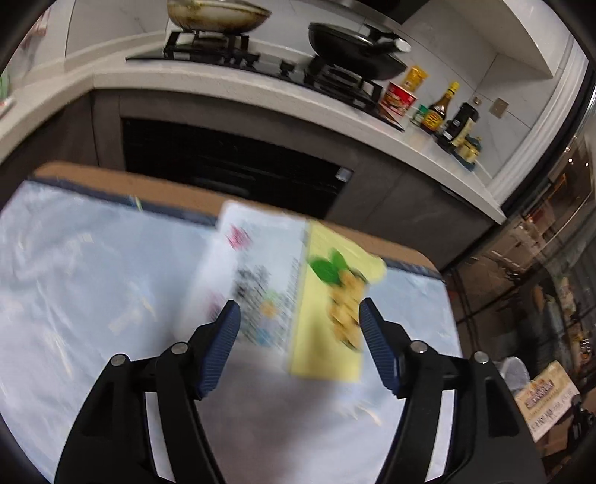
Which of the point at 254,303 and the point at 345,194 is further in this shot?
the point at 345,194

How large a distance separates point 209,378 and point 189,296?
116 millimetres

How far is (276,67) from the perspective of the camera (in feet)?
1.586

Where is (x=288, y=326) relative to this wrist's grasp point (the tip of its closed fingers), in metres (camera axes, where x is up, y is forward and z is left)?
(-0.029, 0.036, 0.007)

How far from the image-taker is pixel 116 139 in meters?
0.400

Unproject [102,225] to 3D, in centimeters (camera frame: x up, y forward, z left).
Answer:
(1.7, 17.0, 20.0)

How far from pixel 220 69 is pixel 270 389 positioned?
21.48 inches

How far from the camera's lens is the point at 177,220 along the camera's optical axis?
0.681 ft

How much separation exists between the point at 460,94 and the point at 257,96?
1.059 metres

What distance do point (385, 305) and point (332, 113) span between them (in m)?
0.357

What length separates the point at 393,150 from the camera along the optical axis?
1.467 ft

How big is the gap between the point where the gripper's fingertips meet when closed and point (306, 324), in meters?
0.052

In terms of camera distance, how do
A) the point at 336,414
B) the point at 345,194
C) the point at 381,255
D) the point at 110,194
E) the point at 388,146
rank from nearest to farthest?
the point at 336,414 < the point at 110,194 < the point at 381,255 < the point at 388,146 < the point at 345,194

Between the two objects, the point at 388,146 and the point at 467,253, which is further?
the point at 467,253

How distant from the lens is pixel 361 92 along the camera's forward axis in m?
0.583

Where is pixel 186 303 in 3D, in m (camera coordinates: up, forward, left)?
(-0.050, 0.165, 0.090)

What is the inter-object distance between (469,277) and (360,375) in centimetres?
228.2

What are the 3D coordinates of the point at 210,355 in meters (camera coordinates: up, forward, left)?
(-0.042, 0.073, 0.032)

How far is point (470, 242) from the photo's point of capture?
0.719m

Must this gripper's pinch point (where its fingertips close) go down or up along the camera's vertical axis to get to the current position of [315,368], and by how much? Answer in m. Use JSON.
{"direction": "down", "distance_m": 0.063}

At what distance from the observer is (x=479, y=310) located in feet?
2.212

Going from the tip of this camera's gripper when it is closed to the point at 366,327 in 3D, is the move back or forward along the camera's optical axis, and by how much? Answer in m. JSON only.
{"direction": "back", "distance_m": 0.026}

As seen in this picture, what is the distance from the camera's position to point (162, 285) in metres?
0.165

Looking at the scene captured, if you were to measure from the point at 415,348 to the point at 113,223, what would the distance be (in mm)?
262

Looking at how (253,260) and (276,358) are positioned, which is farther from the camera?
(253,260)

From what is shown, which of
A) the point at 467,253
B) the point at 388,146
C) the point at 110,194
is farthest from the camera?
the point at 467,253

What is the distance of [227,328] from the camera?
0.095 m
